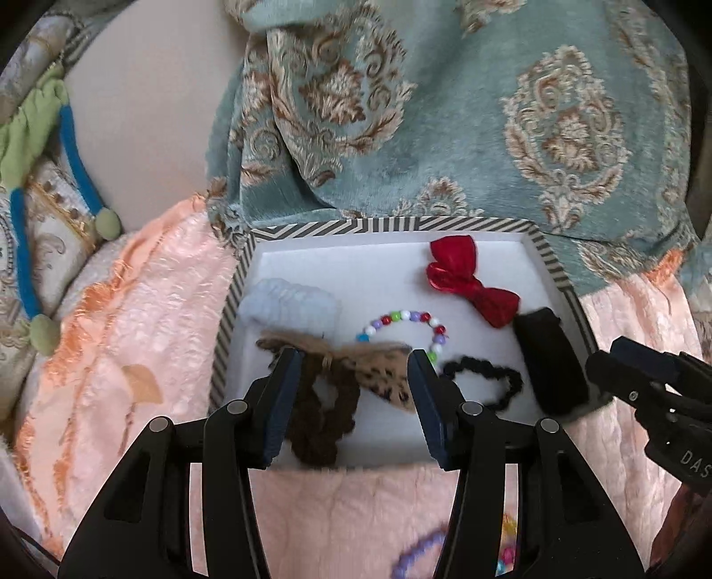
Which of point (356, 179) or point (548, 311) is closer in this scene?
point (548, 311)

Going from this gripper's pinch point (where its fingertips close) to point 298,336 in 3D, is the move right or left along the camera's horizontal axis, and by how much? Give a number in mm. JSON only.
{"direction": "left", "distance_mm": 41}

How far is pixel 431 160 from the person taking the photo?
0.285m

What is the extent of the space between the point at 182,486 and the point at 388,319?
207 mm

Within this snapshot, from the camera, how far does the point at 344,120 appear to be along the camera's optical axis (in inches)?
10.98

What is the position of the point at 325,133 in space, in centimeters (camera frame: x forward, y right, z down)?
(28.1, -3.2, -18.4)

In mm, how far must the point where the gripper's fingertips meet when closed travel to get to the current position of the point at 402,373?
68

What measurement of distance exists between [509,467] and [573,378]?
8.9 cm

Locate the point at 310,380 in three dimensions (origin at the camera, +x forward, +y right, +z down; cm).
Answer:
(19.2, -3.1, 6.5)

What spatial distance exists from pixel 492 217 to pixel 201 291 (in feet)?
1.137

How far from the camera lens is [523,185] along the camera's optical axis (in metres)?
0.267

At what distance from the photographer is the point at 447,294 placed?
0.257 metres

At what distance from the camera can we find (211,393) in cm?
17.6

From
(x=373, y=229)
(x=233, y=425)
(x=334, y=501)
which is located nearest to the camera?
(x=233, y=425)

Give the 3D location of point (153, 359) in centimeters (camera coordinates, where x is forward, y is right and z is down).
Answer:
(22.8, -21.0, 7.1)

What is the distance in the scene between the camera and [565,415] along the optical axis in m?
0.153

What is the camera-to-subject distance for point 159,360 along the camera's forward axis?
0.228 meters

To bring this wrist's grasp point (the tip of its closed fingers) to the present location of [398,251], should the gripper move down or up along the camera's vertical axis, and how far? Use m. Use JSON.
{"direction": "up", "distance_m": 0.078}

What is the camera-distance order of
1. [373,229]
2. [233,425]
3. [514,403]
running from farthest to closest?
1. [373,229]
2. [514,403]
3. [233,425]

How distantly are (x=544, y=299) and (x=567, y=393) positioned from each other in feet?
0.392

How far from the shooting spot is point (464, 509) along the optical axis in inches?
1.62

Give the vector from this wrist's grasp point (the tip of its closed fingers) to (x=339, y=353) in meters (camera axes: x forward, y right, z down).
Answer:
(0.067, -0.009, 0.011)

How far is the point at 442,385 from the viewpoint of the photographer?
0.090m

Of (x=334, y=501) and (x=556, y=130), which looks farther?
(x=556, y=130)

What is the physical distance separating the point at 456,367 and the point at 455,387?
0.131m

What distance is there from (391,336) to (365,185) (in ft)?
0.607

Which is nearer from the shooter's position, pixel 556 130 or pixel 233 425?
pixel 233 425
